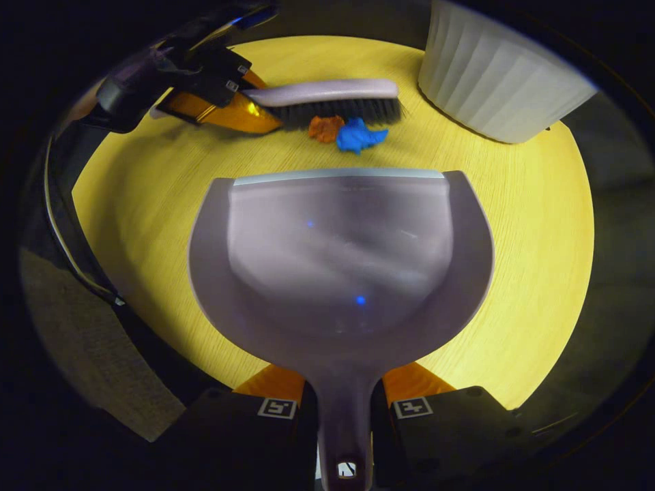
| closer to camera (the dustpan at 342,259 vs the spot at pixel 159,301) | The dustpan at 342,259. |
